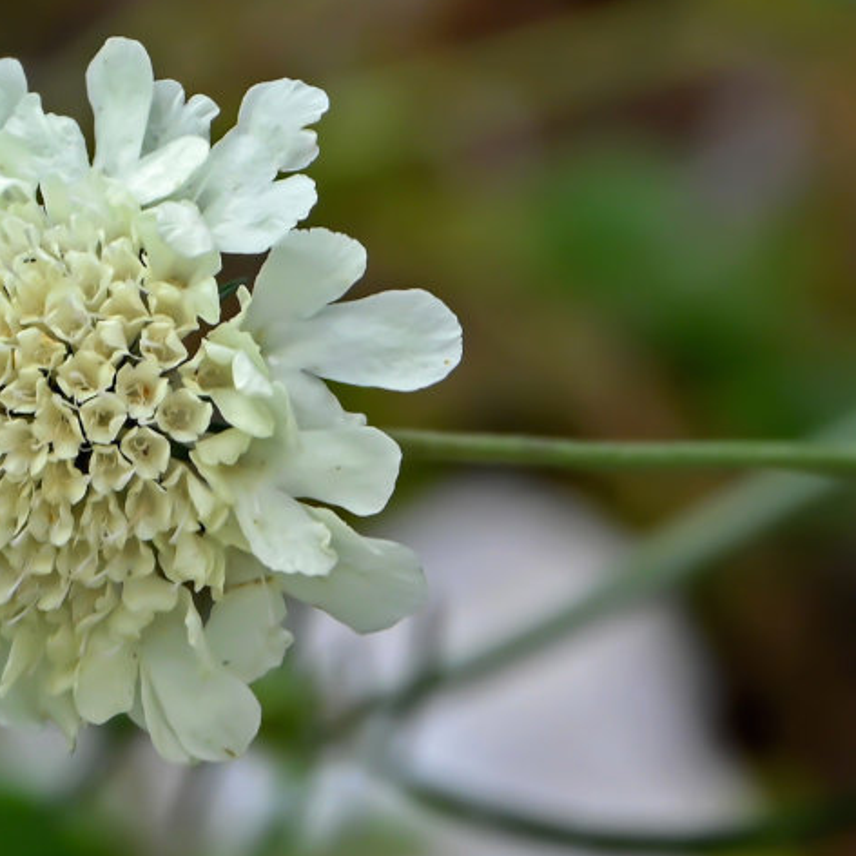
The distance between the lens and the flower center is 13 centimetres.
